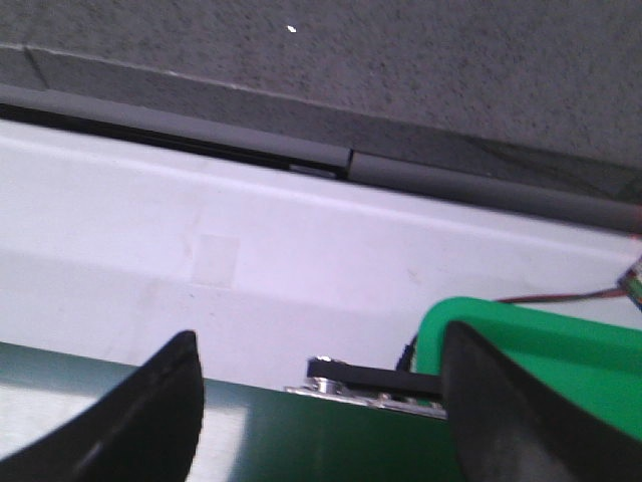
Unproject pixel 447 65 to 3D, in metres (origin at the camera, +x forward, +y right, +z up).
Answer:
(0.360, 0.094, 0.119)

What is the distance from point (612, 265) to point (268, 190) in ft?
0.936

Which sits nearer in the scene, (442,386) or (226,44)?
(442,386)

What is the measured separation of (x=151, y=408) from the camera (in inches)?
3.24

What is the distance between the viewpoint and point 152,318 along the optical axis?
0.341 meters

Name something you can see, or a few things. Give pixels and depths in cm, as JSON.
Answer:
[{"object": "black bracket", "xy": [371, 377], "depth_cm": 28.5}, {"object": "bright green bin", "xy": [562, 351], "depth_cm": 35.3}]

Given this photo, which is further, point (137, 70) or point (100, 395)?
point (137, 70)

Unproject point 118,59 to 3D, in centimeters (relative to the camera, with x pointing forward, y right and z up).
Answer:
(32.8, -13.1, 11.2)

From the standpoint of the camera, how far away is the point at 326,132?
1.157 ft

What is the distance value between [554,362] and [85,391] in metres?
0.308

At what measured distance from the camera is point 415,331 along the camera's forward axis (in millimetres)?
358

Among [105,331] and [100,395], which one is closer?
[100,395]

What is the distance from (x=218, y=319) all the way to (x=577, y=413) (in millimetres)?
294

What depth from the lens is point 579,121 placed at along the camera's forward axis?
349mm

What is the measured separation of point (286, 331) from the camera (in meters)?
0.347

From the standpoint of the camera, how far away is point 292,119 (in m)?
0.347

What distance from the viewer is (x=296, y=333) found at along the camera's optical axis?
13.68 inches

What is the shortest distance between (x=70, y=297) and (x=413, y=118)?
10.39 inches
